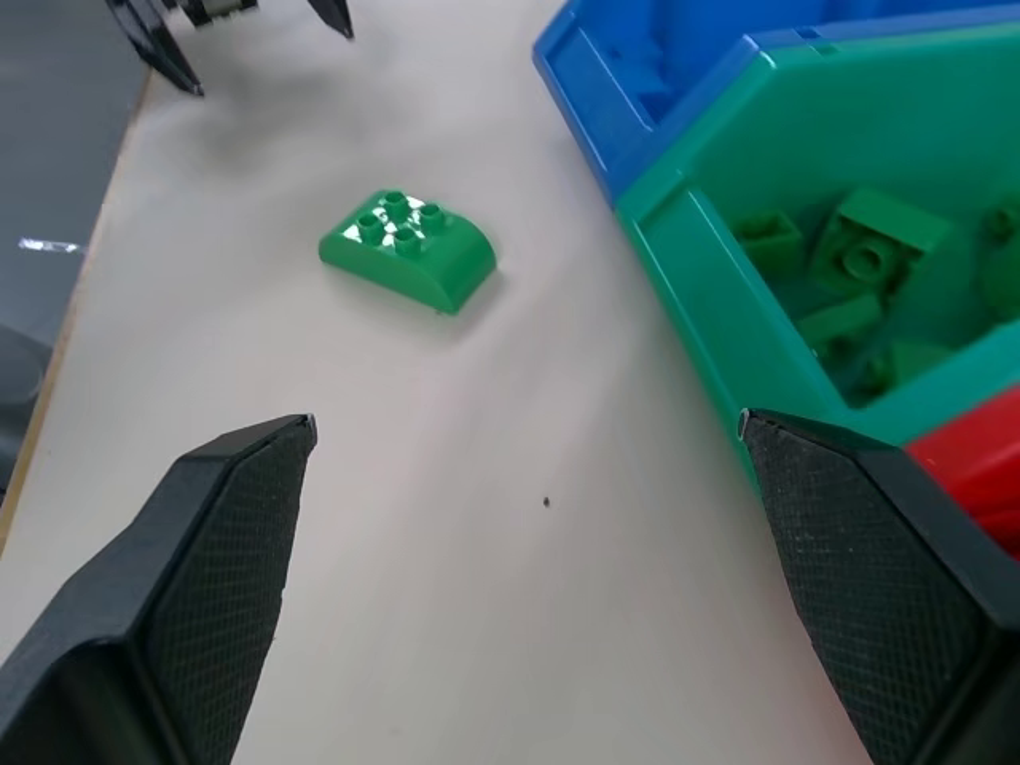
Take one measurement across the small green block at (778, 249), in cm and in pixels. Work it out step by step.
True size ≈ 2.4 cm
Edge pixels: (755, 215), (793, 272)
Apparent size = sqrt((793 - 755)^2 + (272 - 215)^2) = 69 px
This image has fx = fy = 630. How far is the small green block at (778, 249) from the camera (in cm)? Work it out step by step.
Distance from the camera = focal length * true size / apparent size = 630 * 2.4 / 69 = 21.9 cm
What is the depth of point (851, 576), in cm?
7.3
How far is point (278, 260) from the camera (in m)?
0.261
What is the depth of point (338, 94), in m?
0.338
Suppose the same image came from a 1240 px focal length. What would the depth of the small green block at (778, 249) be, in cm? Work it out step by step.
Distance from the camera = focal length * true size / apparent size = 1240 * 2.4 / 69 = 43.1 cm
